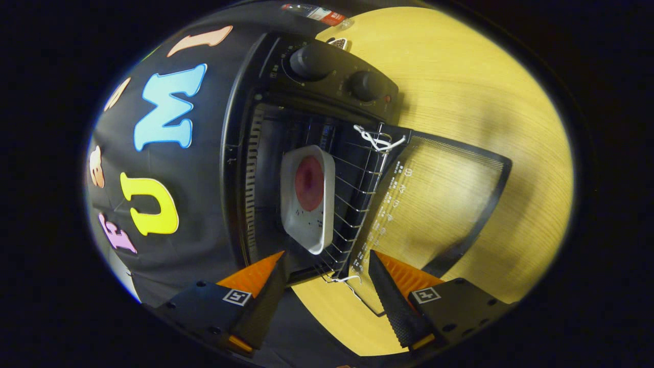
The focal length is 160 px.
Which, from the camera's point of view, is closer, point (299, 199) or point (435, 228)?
point (435, 228)

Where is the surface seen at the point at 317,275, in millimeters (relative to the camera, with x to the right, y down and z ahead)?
(-22, 159, 223)

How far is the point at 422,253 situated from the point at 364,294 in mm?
153

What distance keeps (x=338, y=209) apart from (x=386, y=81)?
0.201 metres

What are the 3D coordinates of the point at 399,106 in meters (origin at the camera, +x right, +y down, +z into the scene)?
(0.096, -0.131, 0.191)

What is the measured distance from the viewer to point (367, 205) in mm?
188

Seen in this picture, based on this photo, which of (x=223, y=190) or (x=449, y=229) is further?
(x=449, y=229)

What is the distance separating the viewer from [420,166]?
173 millimetres

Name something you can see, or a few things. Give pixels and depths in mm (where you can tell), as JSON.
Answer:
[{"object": "pale wooden table", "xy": [460, 92]}, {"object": "open door", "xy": [449, 204], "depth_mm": 140}, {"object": "wire rack", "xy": [357, 189]}, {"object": "black toaster oven", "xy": [317, 76], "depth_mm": 105}, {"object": "food", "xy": [309, 183]}, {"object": "black cloth wall", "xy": [168, 245]}]

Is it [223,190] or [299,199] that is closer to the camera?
[223,190]

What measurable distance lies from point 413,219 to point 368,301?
0.193 m

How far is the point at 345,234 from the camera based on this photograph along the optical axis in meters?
0.212

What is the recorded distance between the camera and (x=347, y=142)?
0.696 ft

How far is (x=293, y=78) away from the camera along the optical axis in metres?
0.099

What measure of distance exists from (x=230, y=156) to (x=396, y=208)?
19.5 centimetres

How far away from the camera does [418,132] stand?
13.9 cm

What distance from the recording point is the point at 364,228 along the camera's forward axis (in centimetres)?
24.4

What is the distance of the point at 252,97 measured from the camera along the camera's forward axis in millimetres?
92
